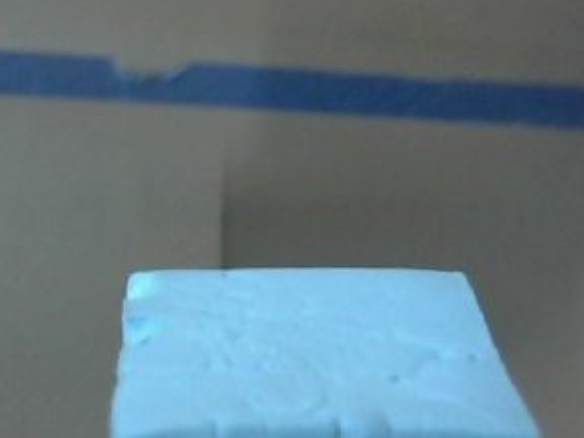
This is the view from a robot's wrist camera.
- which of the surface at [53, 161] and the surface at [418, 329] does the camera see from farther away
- The surface at [53, 161]
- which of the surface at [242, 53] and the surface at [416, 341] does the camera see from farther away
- The surface at [242, 53]
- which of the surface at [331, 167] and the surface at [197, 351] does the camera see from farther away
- The surface at [331, 167]
